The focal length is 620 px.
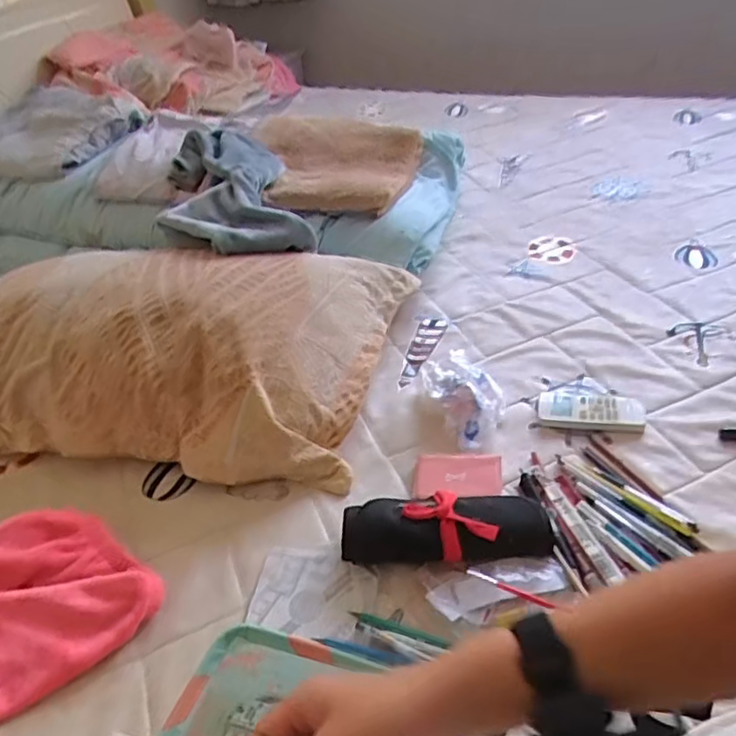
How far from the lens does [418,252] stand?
1025 millimetres

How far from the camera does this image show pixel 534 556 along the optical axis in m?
0.623

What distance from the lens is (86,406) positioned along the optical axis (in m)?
0.785

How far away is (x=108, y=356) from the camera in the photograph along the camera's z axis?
30.38 inches

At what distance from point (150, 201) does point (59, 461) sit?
1.710ft

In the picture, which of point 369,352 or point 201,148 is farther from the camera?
point 201,148

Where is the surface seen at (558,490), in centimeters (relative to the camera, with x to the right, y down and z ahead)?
(21.5, 13.9, 69.9)

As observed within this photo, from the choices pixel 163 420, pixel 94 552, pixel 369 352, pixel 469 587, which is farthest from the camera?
pixel 369 352

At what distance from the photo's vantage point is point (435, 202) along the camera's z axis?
117.8cm

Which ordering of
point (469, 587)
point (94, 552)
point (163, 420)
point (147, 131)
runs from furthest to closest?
1. point (147, 131)
2. point (163, 420)
3. point (94, 552)
4. point (469, 587)

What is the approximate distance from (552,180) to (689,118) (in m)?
0.558

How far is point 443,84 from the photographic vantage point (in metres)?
2.245

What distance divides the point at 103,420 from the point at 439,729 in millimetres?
595

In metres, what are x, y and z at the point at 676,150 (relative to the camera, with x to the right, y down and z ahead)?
(0.735, -0.517, 1.451)

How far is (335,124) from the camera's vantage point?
123.2 cm

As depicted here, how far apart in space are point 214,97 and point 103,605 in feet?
4.714

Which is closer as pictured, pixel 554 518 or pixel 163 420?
pixel 554 518

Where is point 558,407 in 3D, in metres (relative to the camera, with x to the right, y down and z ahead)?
(0.248, 0.052, 0.801)

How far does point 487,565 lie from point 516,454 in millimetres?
178

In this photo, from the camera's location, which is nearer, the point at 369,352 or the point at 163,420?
the point at 163,420

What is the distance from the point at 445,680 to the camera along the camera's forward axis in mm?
341

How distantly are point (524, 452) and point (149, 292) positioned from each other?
0.512m

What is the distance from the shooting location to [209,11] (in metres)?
2.399
